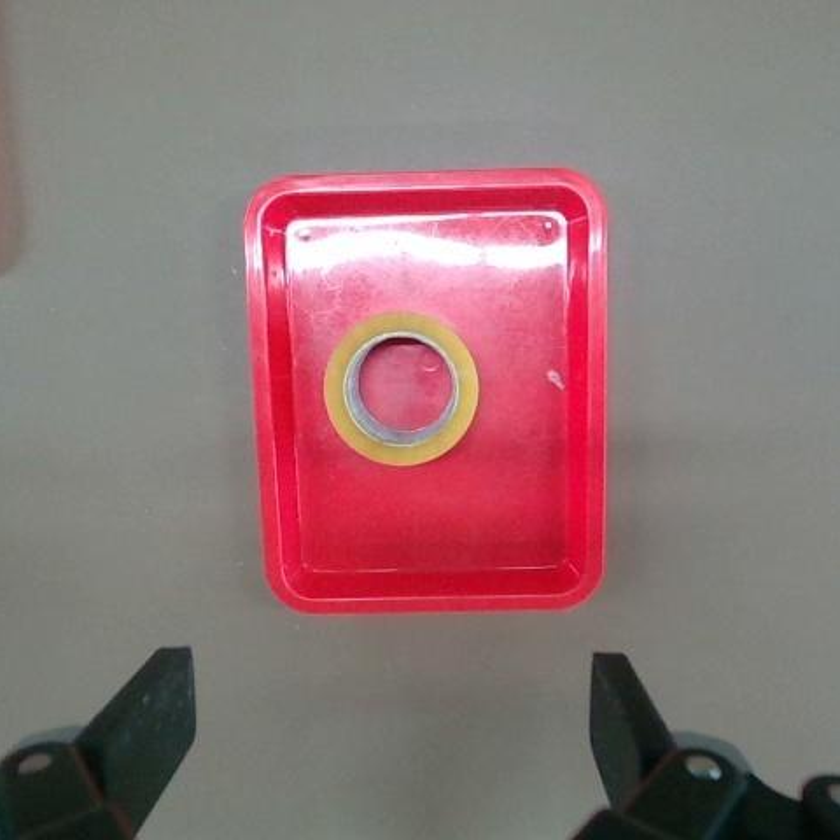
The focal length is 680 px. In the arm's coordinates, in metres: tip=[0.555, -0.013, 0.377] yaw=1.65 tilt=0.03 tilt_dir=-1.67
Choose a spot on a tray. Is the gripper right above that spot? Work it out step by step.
Tray: at (562, 508)
Spot straight below the gripper: (435, 454)
Gap right in the picture ≈ 0.099 m
Gap up in the picture ≈ -0.054 m
Picture right, in the arm's axes = (cos(yaw), sin(yaw)) = (cos(1.65), sin(1.65)) = (-0.079, 0.997)
Picture up, in the arm's axes = (-sin(yaw), cos(yaw)) = (-0.997, -0.079)
Move = gap right · picture right + gap up · picture up = 0.099 · (-0.079, 0.997) + (-0.054) · (-0.997, -0.079) = (0.046, 0.103) m
Goal = tip + move = (0.555, -0.013) + (0.046, 0.103) = (0.601, 0.090) m
Length of the move = √(0.046² + 0.103²) = 0.113 m
Lined up (within 0.02 m)? 0.113 ≥ 0.02, so no
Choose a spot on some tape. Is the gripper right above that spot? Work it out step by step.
Tape: at (401, 452)
Spot straight below the gripper: (435, 454)
Gap right in the picture ≈ -0.025 m
Gap up in the picture ≈ 0.002 m
Picture right, in the arm's axes = (cos(yaw), sin(yaw)) = (cos(1.65), sin(1.65)) = (-0.079, 0.997)
Picture up, in the arm's axes = (-sin(yaw), cos(yaw)) = (-0.997, -0.079)
Move = gap right · picture right + gap up · picture up = -0.025 · (-0.079, 0.997) + 0.002 · (-0.997, -0.079) = (0.000, -0.025) m
Goal = tip + move = (0.555, -0.013) + (0.000, -0.025) = (0.555, -0.038) m
Length of the move = √(0.000² + (-0.025)²) = 0.025 m
Lined up (within 0.02 m)? 0.025 ≥ 0.02, so no
